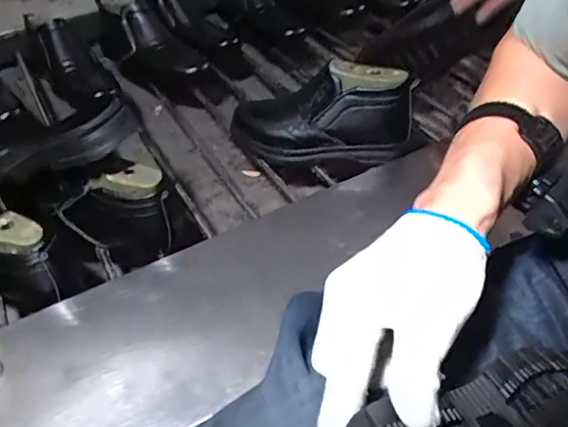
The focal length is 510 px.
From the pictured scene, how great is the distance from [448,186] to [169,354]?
328 mm

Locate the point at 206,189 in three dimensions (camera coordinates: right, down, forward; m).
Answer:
(-0.139, -0.043, 0.913)

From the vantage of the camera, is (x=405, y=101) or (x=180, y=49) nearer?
(x=405, y=101)

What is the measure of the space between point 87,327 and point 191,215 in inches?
8.53

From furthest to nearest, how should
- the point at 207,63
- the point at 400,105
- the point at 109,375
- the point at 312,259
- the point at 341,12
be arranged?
the point at 341,12
the point at 207,63
the point at 400,105
the point at 312,259
the point at 109,375

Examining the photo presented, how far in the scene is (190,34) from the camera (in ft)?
3.41

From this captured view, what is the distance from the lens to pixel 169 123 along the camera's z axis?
1051 millimetres

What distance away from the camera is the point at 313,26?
1.08 metres

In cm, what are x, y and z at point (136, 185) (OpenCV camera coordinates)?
(-17.0, -3.3, 58.6)

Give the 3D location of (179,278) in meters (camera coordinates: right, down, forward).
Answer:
(-0.120, 0.075, 0.584)

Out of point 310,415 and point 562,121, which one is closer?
point 310,415

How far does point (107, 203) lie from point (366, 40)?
0.84 metres

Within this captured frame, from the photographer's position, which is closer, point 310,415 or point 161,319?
point 310,415

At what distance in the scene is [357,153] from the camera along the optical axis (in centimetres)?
74.4

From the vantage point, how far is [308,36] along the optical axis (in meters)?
1.08

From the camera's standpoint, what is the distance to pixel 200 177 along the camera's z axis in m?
0.95

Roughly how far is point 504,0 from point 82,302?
0.69 meters

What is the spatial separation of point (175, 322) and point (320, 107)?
36.0 cm

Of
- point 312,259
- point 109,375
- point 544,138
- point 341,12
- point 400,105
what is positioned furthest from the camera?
point 341,12

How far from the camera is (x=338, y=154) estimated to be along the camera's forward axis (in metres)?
0.75

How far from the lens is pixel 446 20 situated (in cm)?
78.1

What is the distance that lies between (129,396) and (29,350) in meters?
0.13

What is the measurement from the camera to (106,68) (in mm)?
968
